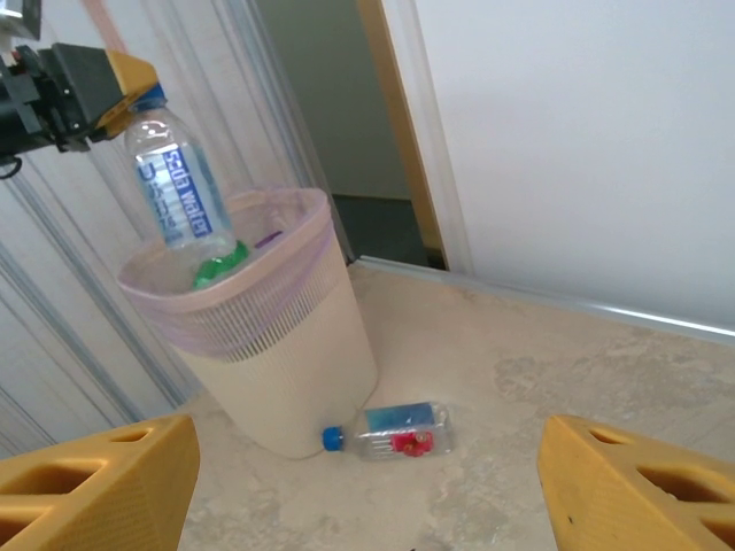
With respect to the bottle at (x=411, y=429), the blue cap at (x=154, y=98) is positioned to the left in the frame.
Judged by distance to the camera, the blue cap at (x=154, y=98) versus the bottle is closer.
In image terms, the vertical direction the bottle must move to reach the blue cap at (x=154, y=98) is up.
